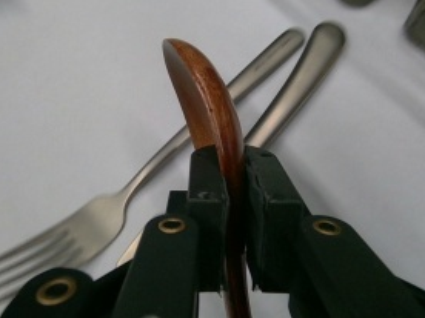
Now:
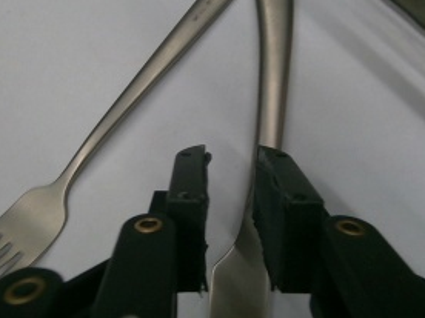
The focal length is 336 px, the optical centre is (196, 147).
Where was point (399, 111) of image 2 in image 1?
out of view
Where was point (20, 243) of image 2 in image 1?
[82, 239]
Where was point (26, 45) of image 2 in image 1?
[116, 81]
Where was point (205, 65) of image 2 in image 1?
[261, 108]
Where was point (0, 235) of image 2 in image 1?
[67, 230]
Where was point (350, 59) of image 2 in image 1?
[400, 113]
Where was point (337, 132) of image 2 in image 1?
[383, 179]
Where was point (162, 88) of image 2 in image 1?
hidden
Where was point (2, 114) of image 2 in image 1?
[87, 133]
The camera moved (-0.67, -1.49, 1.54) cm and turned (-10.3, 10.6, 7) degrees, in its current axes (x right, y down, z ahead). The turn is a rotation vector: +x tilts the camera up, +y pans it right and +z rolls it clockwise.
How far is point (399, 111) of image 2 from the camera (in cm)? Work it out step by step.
In image 1: out of view, so can't triangulate
Depth by eye: about 13.7 cm
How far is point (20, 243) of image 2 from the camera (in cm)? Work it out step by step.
In image 1: (82, 239)
Lens distortion: small
Without the rotation = (82, 239) rotated by (10.3, -10.6, -7) degrees = (22, 199)
Parallax in y = 199 - 243 = -44 px
Pixels from centre = 199 - 147 = 52 px
Depth = (focal length * move down - pixels from centre * move ahead) / parallax = (336 * (-1.49) - 52 * 1.54) / (-44) = (-500.64 - 80.08) / (-44) = -580.72 / (-44) = 13.2 cm
